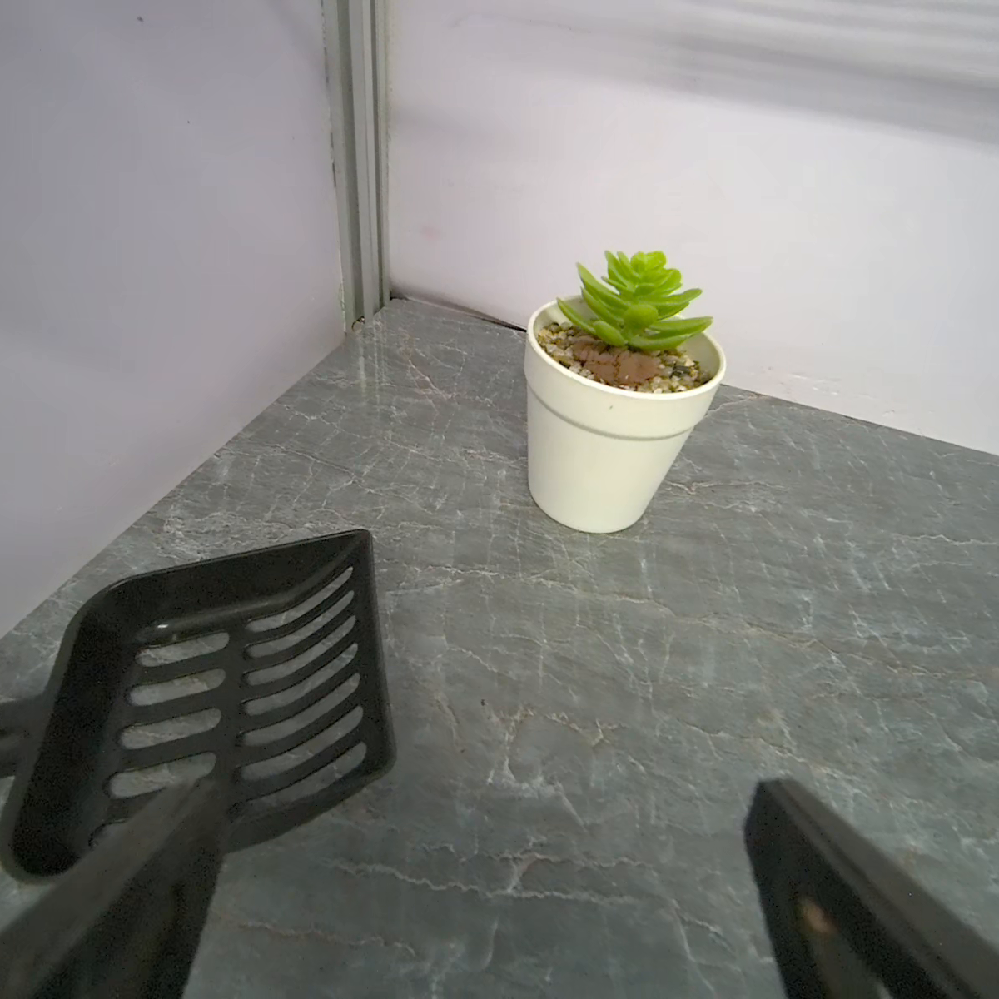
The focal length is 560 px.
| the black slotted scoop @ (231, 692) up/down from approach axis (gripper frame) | 2.9 inches down |
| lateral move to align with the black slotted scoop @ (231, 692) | 3.7 inches left |
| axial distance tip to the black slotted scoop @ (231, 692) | 3.8 inches |
